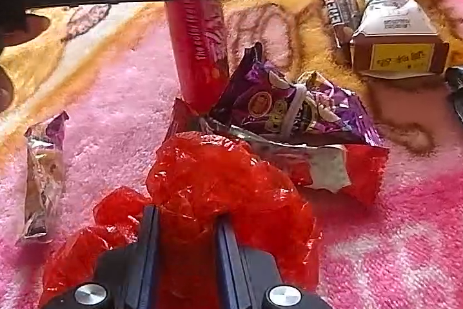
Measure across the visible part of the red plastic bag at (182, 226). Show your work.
Actual span ≈ 6.0 cm
Endpoints: (178, 307), (188, 133)
Apparent span = sqrt((188 - 178)^2 + (307 - 133)^2) = 174 px
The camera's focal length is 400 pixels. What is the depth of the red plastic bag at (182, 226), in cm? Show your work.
Depth = focal length * actual span / apparent span = 400 * 6.0 / 174 = 13.8 cm
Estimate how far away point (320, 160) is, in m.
0.17
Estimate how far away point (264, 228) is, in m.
0.12
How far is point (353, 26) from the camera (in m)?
0.23
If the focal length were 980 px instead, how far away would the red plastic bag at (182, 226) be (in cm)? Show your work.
Depth = focal length * actual span / apparent span = 980 * 6.0 / 174 = 33.8 cm
